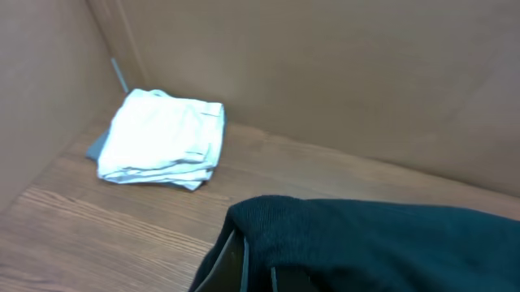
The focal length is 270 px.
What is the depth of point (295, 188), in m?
0.699
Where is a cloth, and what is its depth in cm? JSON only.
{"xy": [163, 144], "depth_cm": 65.4}
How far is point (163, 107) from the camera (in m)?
0.706
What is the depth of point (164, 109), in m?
0.705
